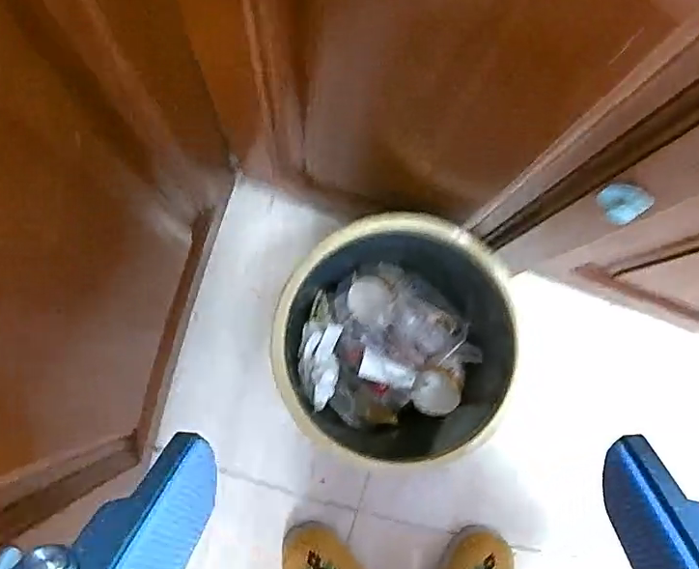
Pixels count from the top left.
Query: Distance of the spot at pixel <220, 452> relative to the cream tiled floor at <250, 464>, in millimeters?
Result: That's roughly 42 millimeters.
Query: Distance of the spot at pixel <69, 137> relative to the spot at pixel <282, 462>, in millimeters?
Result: That's roughly 552 millimeters.
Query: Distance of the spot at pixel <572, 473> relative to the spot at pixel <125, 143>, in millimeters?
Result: That's roughly 711 millimeters.
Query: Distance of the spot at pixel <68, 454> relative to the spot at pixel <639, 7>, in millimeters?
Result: That's roughly 472 millimeters.
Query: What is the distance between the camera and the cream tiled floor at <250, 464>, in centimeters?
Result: The cream tiled floor at <250, 464> sits about 74 centimeters away.
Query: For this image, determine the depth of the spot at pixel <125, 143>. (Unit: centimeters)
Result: About 38 centimeters from the camera.
